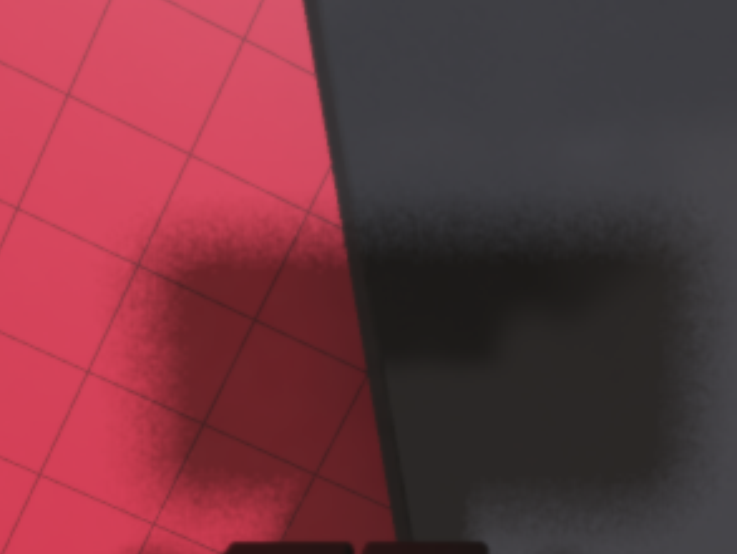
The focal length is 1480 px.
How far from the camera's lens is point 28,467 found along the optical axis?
0.160 metres

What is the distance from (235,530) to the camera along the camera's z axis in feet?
0.526

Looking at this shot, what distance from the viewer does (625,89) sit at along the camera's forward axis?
0.444 feet

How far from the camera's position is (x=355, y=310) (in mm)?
152

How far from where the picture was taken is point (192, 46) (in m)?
0.146

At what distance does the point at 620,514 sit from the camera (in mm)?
147
